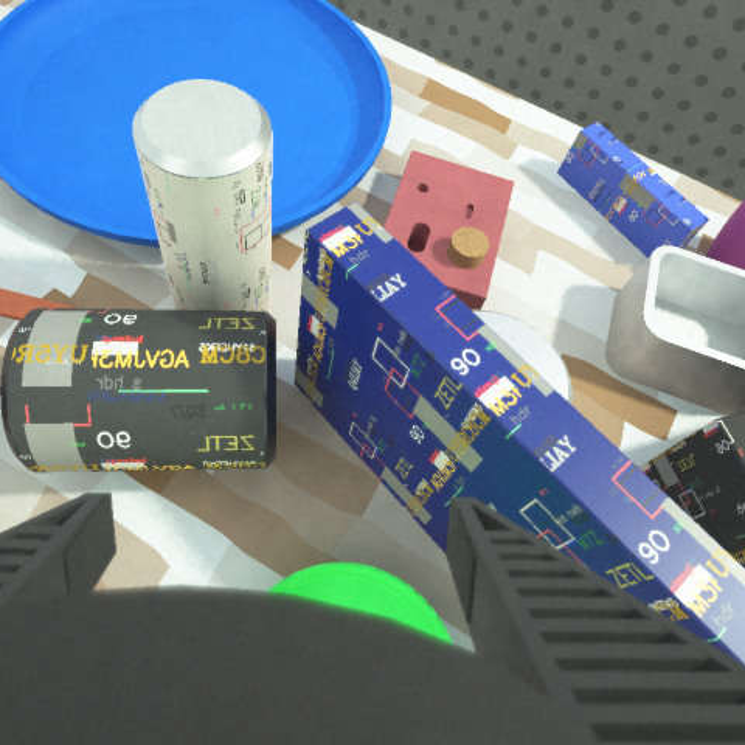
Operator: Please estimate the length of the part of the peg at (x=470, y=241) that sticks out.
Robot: 11 millimeters
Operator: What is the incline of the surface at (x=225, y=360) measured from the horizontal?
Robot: 7 degrees
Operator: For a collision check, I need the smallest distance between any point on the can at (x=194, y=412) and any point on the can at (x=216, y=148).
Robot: 4 millimeters
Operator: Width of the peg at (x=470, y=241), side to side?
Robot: 22 millimeters
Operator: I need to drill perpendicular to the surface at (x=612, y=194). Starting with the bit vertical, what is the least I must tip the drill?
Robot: 90 degrees
